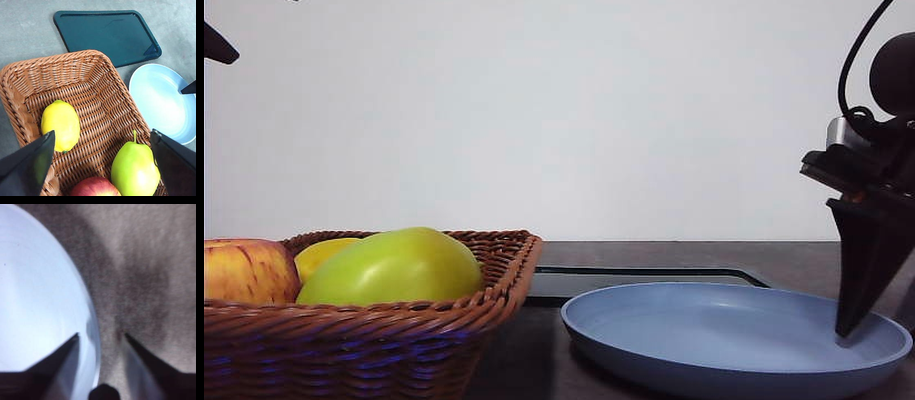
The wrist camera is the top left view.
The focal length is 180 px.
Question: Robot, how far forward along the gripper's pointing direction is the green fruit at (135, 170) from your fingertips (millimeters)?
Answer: approx. 96mm

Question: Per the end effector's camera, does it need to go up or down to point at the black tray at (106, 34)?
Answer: up

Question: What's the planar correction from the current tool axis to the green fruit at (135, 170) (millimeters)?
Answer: right: 46mm / down: 116mm

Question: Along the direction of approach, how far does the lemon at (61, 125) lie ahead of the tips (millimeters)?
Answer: approx. 117mm

